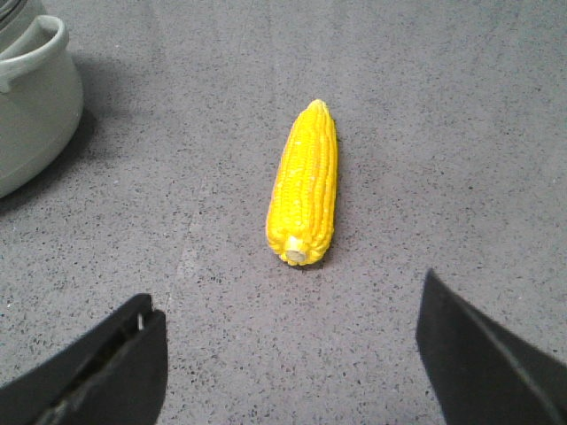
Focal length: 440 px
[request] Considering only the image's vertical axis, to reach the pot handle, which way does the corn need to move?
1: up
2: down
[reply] 1: up
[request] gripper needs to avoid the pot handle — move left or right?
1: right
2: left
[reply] 1: right
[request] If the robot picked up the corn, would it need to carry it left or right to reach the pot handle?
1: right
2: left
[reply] 2: left
